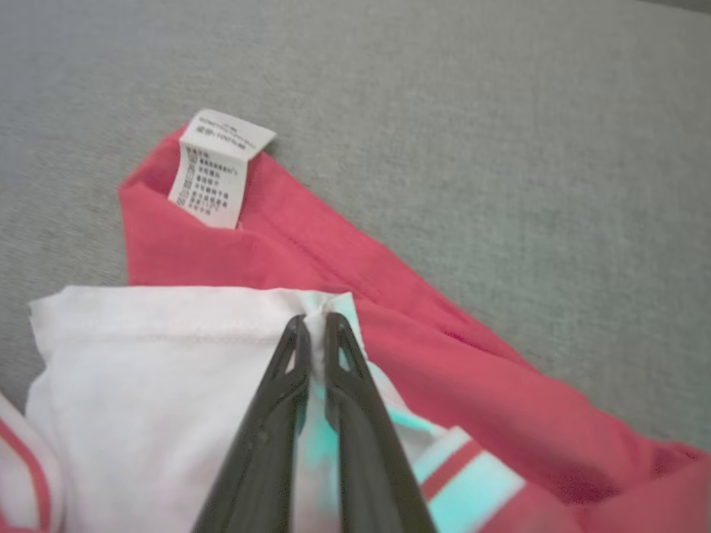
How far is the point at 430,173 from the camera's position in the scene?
144 mm

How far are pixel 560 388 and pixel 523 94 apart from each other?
0.400 feet

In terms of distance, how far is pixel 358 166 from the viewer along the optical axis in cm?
14.5

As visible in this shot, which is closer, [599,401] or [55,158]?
[599,401]

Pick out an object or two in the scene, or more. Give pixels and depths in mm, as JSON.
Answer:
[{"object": "small white printed care label", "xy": [218, 170], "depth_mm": 127}]

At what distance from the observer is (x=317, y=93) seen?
164 millimetres

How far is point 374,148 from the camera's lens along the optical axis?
0.489ft

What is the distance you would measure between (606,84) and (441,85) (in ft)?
0.231

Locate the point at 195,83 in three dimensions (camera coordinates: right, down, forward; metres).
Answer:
(-0.073, -0.084, 0.167)

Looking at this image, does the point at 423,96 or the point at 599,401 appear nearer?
the point at 599,401

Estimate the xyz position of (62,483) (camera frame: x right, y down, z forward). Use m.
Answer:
(-0.081, 0.060, 0.087)

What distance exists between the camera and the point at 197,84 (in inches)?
6.54

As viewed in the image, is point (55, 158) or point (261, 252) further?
point (55, 158)

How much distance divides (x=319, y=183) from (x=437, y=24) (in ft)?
0.368

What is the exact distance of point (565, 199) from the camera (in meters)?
0.140

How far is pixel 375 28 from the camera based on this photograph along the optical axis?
18.8 centimetres

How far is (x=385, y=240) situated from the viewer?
0.130 metres

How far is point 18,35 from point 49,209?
5.54 inches
